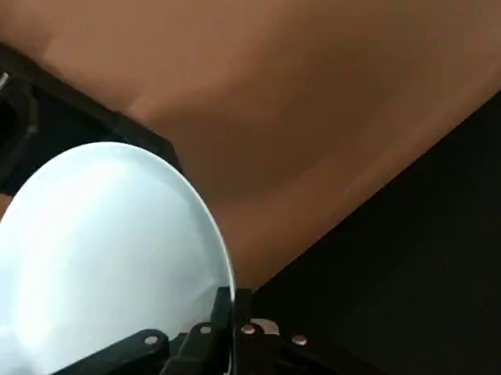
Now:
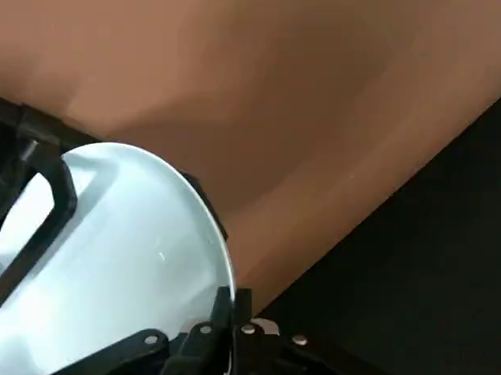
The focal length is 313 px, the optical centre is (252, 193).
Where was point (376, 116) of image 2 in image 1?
[359, 98]
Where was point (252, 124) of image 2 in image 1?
[227, 90]
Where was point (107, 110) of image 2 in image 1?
[82, 59]
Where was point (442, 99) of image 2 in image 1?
[430, 88]
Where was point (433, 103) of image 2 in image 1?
[420, 91]
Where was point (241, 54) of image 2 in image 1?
[213, 16]
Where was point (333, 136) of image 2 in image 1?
[313, 115]
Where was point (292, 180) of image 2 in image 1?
[272, 156]
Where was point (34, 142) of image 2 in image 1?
[6, 75]
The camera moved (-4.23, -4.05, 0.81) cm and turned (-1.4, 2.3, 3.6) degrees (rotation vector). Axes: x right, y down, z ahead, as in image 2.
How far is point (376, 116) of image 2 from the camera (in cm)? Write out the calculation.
In image 1: (359, 98)
Lens distortion: small
Corrected for the turn = (359, 98) rotated by (1.4, -2.3, -3.6) degrees = (340, 85)
Parallax in x = 340 - 376 = -36 px
Pixels from centre = 340 - 252 = 88 px
Depth = (focal length * move right - pixels from centre * move ahead) / parallax = (313 * (-4.23) - 88 * 0.81) / (-36) = (-1323.99 - 71.28) / (-36) = -1395.27 / (-36) = 38.8 cm
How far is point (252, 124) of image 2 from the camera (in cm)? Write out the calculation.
In image 1: (227, 90)
Lens distortion: small
Corrected for the turn = (227, 90) rotated by (1.4, -2.3, -3.6) degrees = (207, 83)
Parallax in x = 207 - 252 = -45 px
Pixels from centre = 207 - 252 = -45 px
Depth = (focal length * move right - pixels from centre * move ahead) / parallax = (313 * (-4.23) - (-45) * 0.81) / (-45) = (-1323.99 - (-36.45)) / (-45) = -1287.54 / (-45) = 28.6 cm
